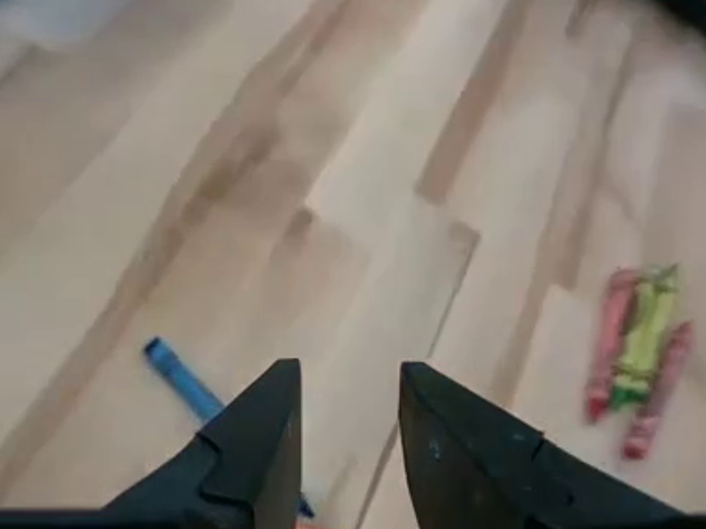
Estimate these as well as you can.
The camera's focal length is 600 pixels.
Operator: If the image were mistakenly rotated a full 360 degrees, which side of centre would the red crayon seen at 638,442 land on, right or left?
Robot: right
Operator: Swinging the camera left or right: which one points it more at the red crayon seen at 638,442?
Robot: right
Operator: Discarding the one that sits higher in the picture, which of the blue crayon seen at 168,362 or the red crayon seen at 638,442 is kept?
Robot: the red crayon
